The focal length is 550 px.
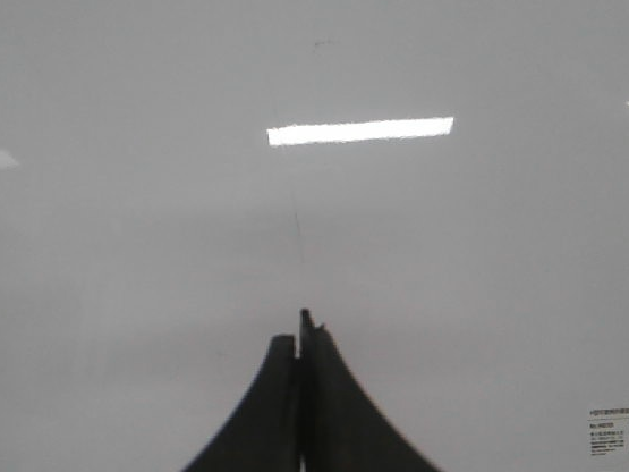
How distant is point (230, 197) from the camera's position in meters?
0.304

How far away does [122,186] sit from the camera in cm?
30.6

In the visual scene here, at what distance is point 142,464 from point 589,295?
10.52 inches

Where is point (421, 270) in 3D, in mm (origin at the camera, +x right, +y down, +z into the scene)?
(58, 19, 303)

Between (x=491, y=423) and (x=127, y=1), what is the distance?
30.4 cm

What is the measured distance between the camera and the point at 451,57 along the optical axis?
11.54 inches

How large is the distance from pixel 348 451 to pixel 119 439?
0.289 meters

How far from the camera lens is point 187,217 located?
305 millimetres

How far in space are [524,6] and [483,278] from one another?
14.3 centimetres

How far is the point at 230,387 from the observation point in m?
0.315

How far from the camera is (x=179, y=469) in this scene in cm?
31.9

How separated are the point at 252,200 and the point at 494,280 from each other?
0.138 metres

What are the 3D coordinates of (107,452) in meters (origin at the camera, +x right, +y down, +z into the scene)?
(-0.120, 0.125, 0.324)

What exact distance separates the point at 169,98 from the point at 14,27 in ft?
0.310

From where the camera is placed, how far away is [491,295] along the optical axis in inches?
11.98

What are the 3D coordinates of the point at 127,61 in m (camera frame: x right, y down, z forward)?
(-0.102, -0.095, 0.301)

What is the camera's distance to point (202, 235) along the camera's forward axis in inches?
12.02

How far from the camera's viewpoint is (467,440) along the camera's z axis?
315mm
